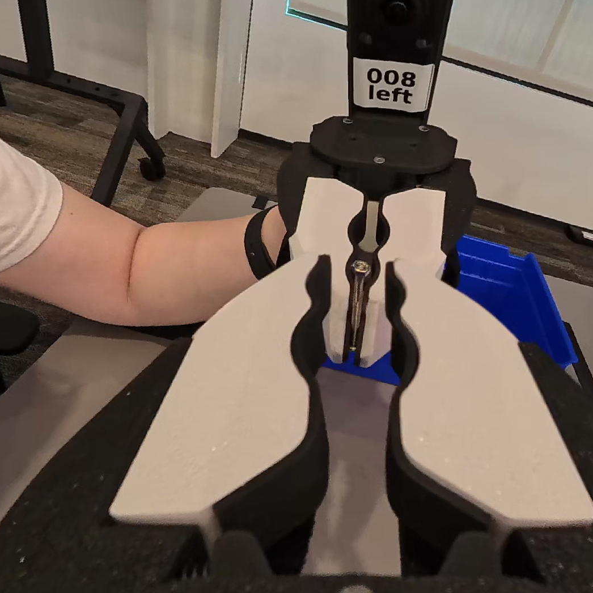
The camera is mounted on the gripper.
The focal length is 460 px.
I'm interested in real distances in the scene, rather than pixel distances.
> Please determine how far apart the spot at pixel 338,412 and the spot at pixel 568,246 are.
approx 282.9 centimetres
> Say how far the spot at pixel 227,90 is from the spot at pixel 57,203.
239.8 centimetres
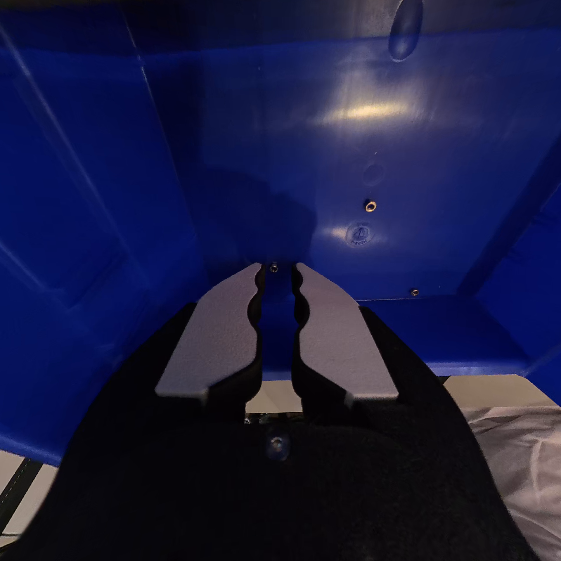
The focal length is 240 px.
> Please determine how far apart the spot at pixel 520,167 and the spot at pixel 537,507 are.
approx 44.9 centimetres
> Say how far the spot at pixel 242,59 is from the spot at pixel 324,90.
3.1 centimetres
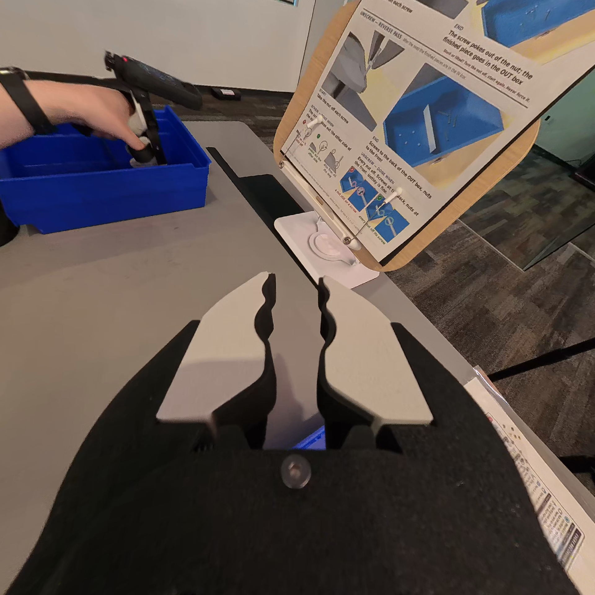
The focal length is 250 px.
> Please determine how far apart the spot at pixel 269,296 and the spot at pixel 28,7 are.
approx 300.1 centimetres
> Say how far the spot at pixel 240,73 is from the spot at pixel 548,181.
486.5 centimetres
